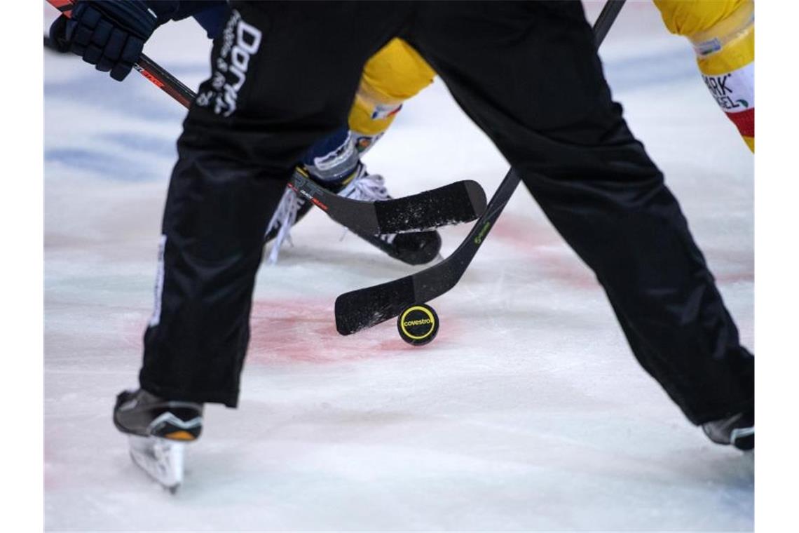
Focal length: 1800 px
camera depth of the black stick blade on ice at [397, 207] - 3.53 metres
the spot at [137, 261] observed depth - 3.83 metres
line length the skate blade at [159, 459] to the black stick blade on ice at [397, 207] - 0.99 metres
